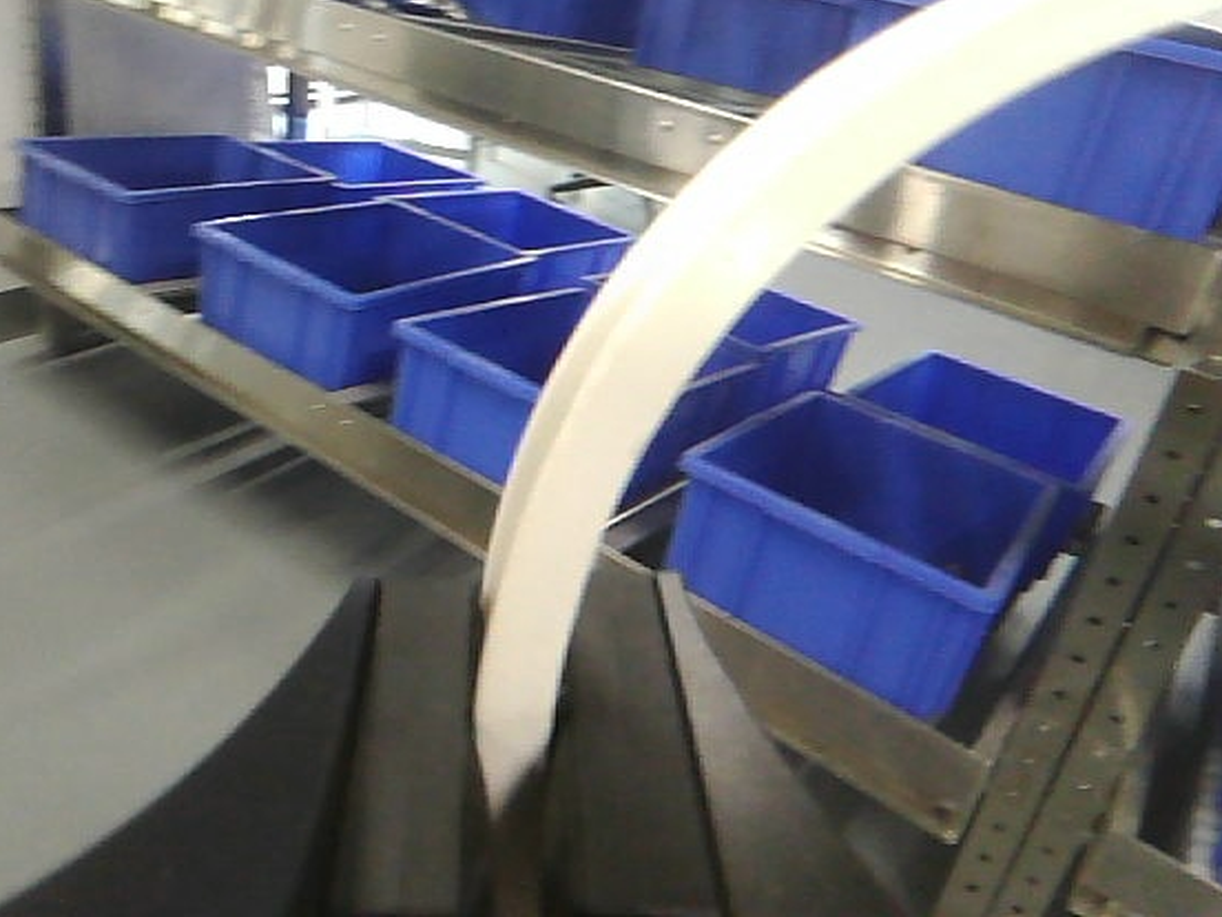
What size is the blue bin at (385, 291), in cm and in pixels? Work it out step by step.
Actual span ≈ 57.1 cm
Opposite edges: (202, 314), (523, 274)
Span in pixels = √((523 - 202)² + (314 - 274)²) = 323 px
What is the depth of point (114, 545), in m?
1.86
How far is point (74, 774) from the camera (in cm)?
143.5
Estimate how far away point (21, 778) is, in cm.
142.1
